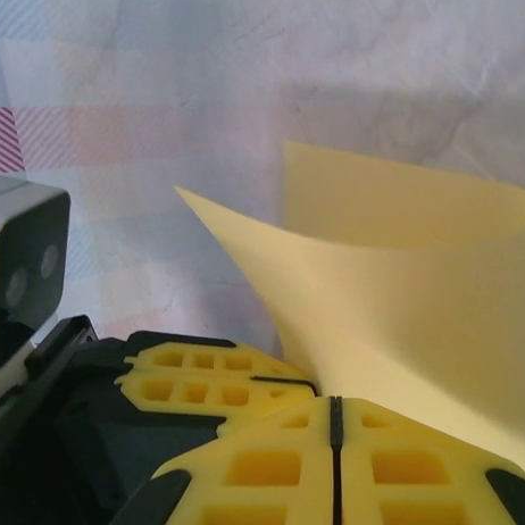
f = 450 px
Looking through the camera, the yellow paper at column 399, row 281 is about 0.113 m away.
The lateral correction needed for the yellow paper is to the right.
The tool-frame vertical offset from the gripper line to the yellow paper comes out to 0.016 m up.
